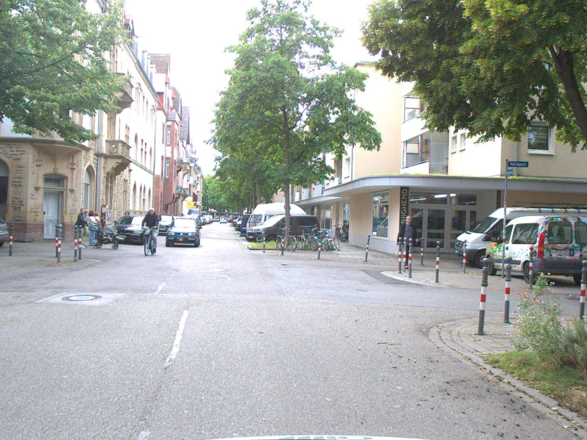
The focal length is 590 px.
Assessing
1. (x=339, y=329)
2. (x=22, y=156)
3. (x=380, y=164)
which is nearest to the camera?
(x=339, y=329)

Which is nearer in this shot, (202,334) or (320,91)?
(202,334)

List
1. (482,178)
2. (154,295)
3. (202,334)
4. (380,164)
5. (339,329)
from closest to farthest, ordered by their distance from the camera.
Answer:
(202,334) < (339,329) < (154,295) < (482,178) < (380,164)

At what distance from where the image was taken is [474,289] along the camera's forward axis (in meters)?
13.9

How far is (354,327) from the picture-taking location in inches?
327

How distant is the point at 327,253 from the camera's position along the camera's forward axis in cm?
2707

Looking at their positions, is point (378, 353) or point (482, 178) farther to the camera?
point (482, 178)

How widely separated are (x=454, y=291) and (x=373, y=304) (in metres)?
3.37

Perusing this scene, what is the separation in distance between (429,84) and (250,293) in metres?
8.84

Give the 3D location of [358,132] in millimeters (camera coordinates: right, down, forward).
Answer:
(3310, -4214, 29973)

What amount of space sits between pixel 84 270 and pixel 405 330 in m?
9.67

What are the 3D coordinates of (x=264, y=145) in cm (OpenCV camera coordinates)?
(-170, -422, 3493)

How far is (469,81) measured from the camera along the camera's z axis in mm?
15853

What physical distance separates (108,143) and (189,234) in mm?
7876

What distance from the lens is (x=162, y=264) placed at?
56.3 ft

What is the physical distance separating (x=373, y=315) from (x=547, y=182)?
18.6m

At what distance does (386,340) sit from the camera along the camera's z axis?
740cm

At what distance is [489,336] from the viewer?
26.0ft

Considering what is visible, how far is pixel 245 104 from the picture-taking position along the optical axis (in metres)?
30.8

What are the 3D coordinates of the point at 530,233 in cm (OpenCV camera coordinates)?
(666, 35, 1664)

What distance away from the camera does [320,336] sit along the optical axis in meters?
7.45

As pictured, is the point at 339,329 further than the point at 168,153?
No

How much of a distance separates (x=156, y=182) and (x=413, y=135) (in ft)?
117
